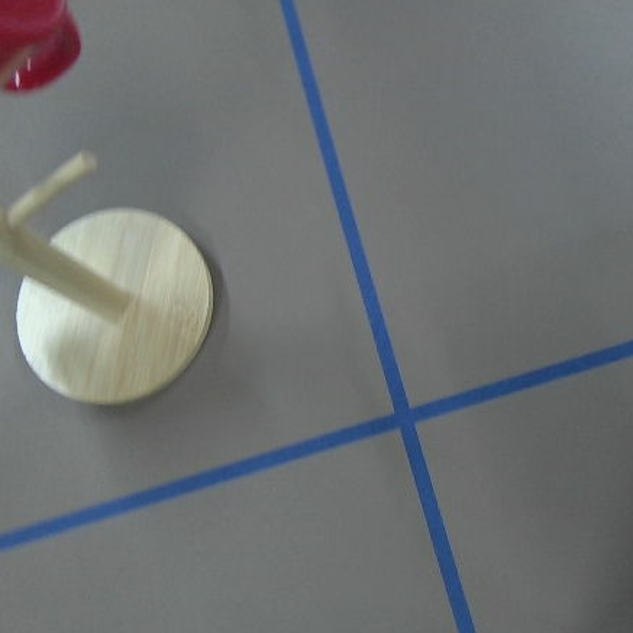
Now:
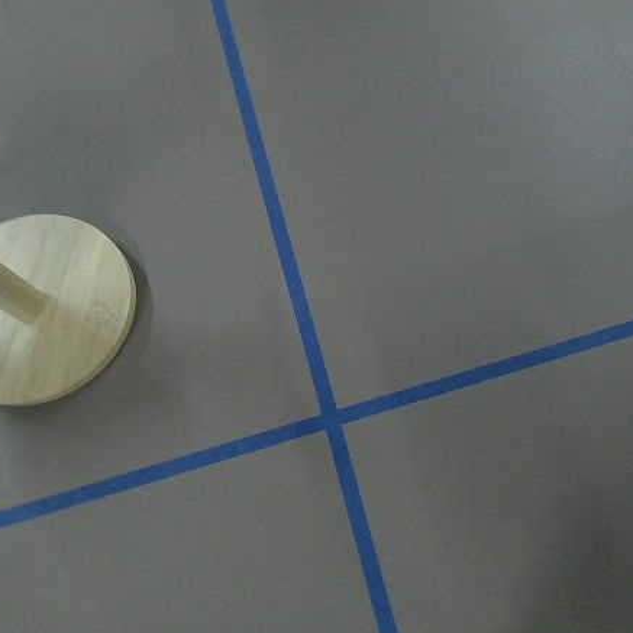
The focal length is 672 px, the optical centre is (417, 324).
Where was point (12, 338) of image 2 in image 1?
[99, 336]
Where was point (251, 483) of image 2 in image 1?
[330, 477]
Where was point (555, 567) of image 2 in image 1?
[621, 560]
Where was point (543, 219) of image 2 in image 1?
[614, 212]
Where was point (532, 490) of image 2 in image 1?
[599, 487]
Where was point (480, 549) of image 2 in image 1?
[549, 543]
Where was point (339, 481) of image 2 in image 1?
[413, 477]
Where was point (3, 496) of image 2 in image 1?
[100, 488]
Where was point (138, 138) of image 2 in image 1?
[205, 132]
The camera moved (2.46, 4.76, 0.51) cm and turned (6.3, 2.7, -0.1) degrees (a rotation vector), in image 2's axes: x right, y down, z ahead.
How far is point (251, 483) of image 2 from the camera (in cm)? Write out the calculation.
Same point in image 1: (330, 477)
Lens distortion: small
With the camera's turn undone = (330, 477) rotated by (-6.3, -2.7, 0.1) degrees = (294, 558)
Parallax in y = 558 - 483 = 75 px
Pixels from centre = 558 - 324 = 234 px
Depth = (focal length * move down - pixels from centre * move ahead) / parallax = (672 * 4.76 - 234 * 0.51) / 75 = (3198.72 - 119.34) / 75 = 3079.38 / 75 = 41.1 cm
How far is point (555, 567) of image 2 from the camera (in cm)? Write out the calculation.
Same point in image 1: (621, 560)
Lens distortion: small
With the camera's turn undone = (621, 560) rotated by (-6.3, -2.7, 0.1) degrees = (595, 643)
Parallax in y = 643 - 567 = 76 px
Pixels from centre = 643 - 324 = 319 px
Depth = (focal length * move down - pixels from centre * move ahead) / parallax = (672 * 4.76 - 319 * 0.51) / 76 = (3198.72 - 162.69) / 76 = 3036.03 / 76 = 39.9 cm
